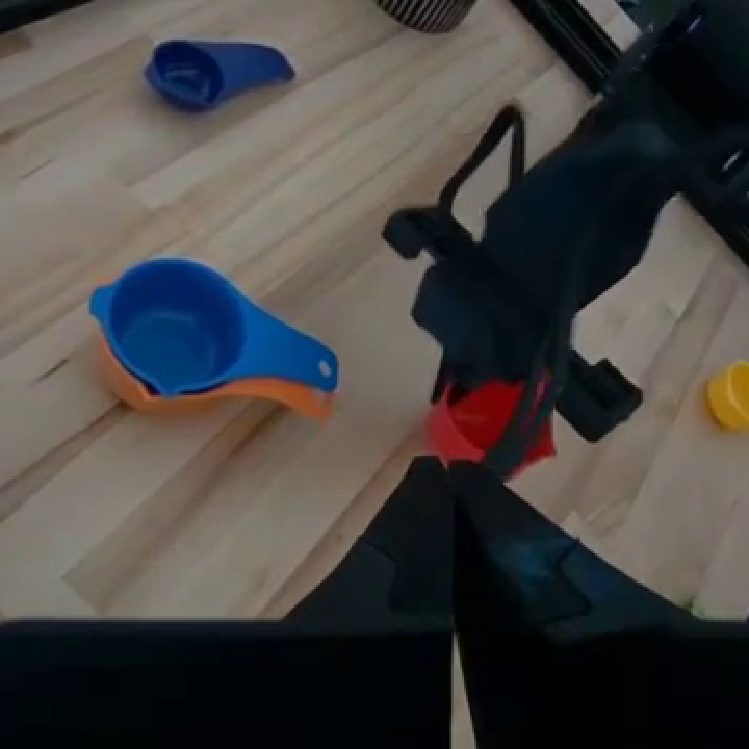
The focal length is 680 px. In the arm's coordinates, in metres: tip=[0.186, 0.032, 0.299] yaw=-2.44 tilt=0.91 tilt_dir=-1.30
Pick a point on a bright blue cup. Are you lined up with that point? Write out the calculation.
Bright blue cup: pixel (173, 331)
Where the gripper would land if lowered vertically: (133, 644)
Offset right in the picture ~ -0.011 m, ignoring height (the point only appears right of the landing spot because of the viewpoint)
Offset up in the picture ~ 0.167 m
Picture right, in the arm's axes = (cos(yaw), sin(yaw)) = (cos(-2.44), sin(-2.44)) = (-0.764, -0.645)
Picture up, in the arm's axes = (-sin(yaw), cos(yaw)) = (0.645, -0.764)
Move = offset right * picture right + offset up * picture up = -0.011 * (-0.764, -0.645) + 0.167 * (0.645, -0.764) = (0.116, -0.120) m
Target = tip + move = (0.186, 0.032) + (0.116, -0.120) = (0.302, -0.088) m
Distance to move = sqrt(0.116**2 + (-0.120)**2) = 0.167 m
Lined up (within 0.02 m)? 0.167 >= 0.02, so no
